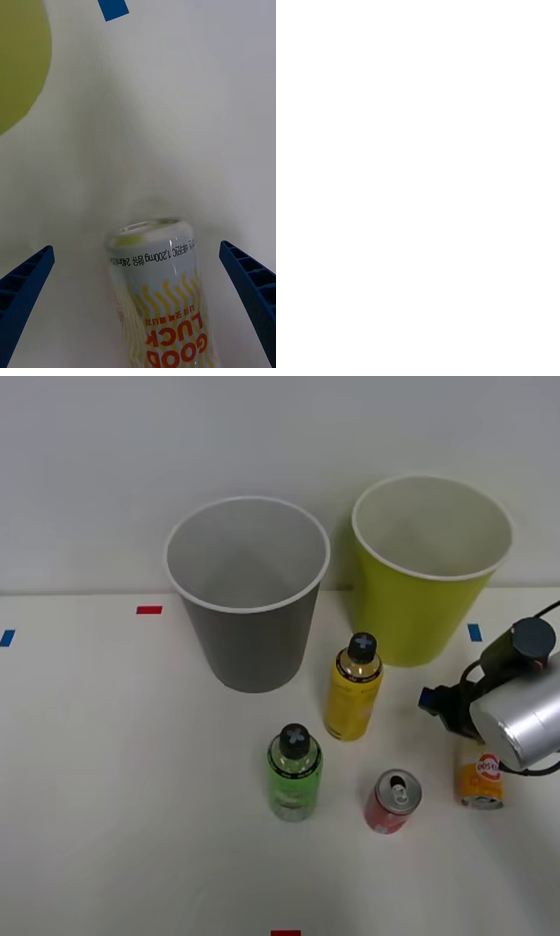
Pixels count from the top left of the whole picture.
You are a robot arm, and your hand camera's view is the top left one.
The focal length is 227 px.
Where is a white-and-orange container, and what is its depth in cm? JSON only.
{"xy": [158, 286], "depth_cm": 10.5}
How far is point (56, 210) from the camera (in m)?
0.160
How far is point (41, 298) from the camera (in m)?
0.157
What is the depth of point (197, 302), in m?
0.112
